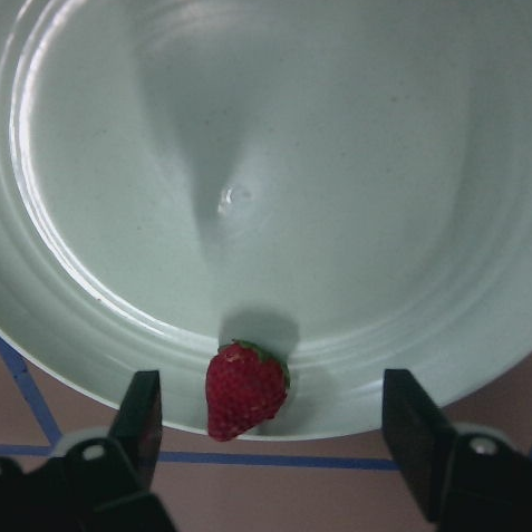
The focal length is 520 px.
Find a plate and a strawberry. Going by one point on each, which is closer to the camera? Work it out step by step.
Plate: pixel (336, 183), depth ≈ 15.6 cm
Strawberry: pixel (247, 380), depth ≈ 18.7 cm
Compare the depths: 15.6 < 18.7
Closer: plate
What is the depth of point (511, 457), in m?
0.10
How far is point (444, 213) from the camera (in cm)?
15.7
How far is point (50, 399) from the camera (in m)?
0.25
